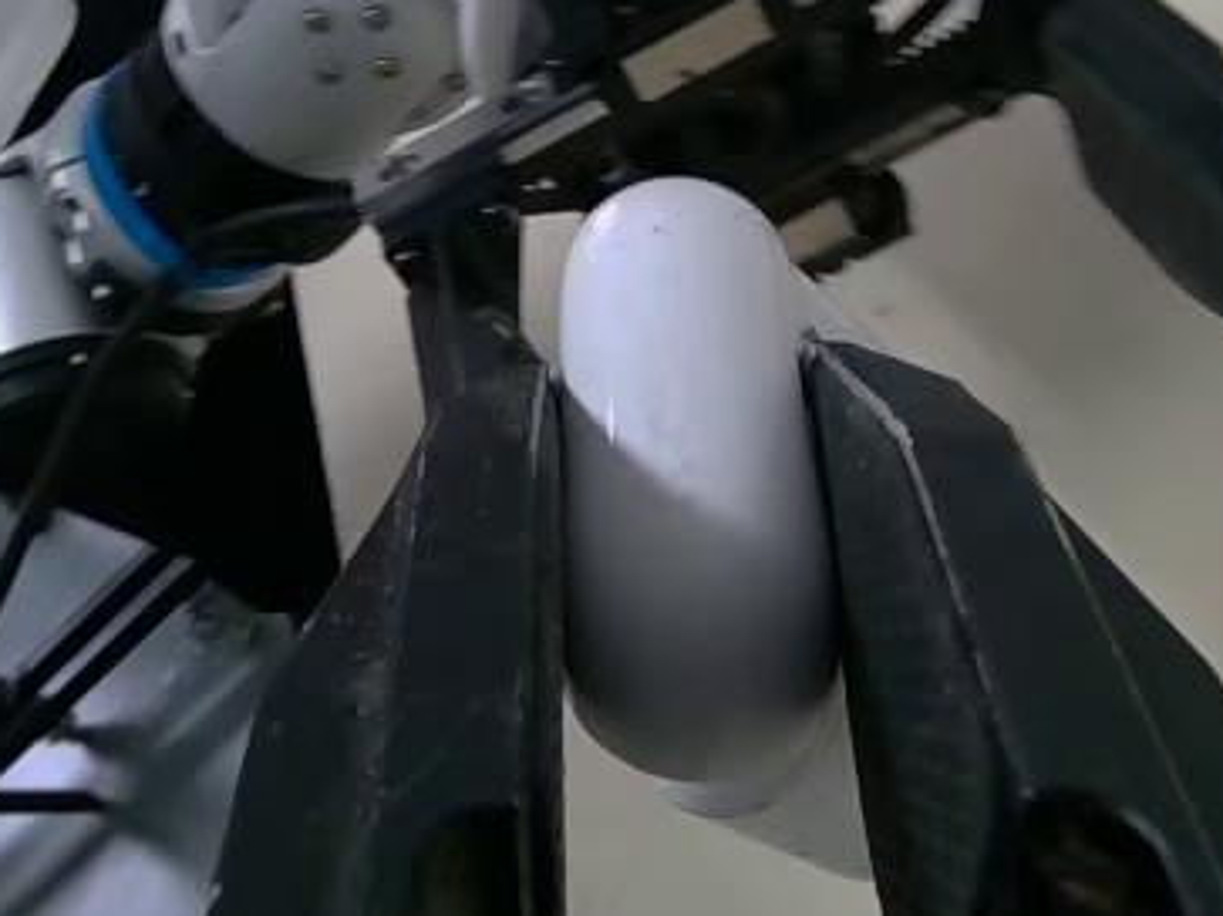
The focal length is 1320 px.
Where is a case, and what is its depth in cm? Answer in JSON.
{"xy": [678, 466], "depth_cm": 8.3}
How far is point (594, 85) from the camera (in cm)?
17.8
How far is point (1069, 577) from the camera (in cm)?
6.6
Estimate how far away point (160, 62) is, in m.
0.290
